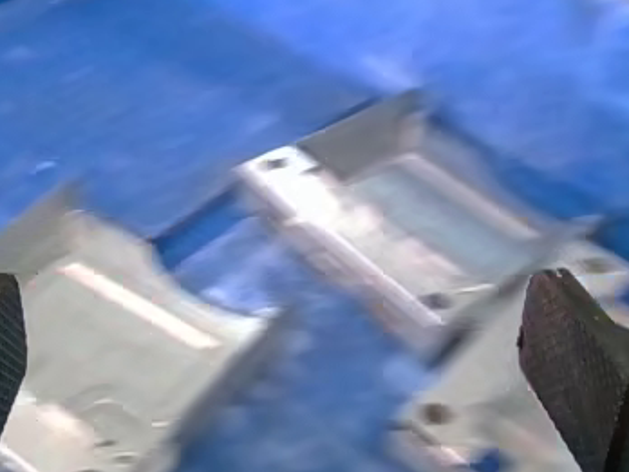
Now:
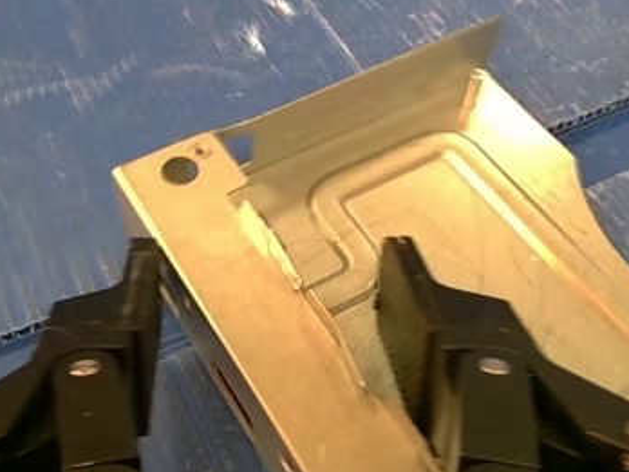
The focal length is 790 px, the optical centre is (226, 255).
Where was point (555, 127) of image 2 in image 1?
[152, 237]
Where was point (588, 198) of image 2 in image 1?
[172, 280]
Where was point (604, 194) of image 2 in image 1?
[183, 275]
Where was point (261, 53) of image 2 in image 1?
out of view
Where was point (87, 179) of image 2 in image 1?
out of view
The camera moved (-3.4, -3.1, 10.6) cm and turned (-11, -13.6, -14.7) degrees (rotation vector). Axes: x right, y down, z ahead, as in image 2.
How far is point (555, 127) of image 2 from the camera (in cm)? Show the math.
Match in image 1: (152, 237)
Lens distortion: small
Without the rotation = (152, 237) rotated by (11, 13.6, 14.7) degrees = (367, 89)
Parallax in x = 367 − 555 = -188 px
Pixels from centre = 367 − 226 = 141 px
Depth = (focal length × move right − pixels from centre × move ahead) / parallax = (790 × (-3.4) − 141 × 10.6) / (-188) = (-2686 − 1494.6) / (-188) = -4180.6 / (-188) = 22.2 cm
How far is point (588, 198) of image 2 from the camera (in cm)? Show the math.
Match in image 1: (172, 280)
Lens distortion: small
Without the rotation = (172, 280) rotated by (11, 13.6, 14.7) degrees = (375, 137)
Parallax in x = 375 − 588 = -213 px
Pixels from centre = 375 − 226 = 149 px
Depth = (focal length × move right − pixels from centre × move ahead) / parallax = (790 × (-3.4) − 149 × 10.6) / (-213) = (-2686 − 1579.4) / (-213) = -4265.4 / (-213) = 20.0 cm
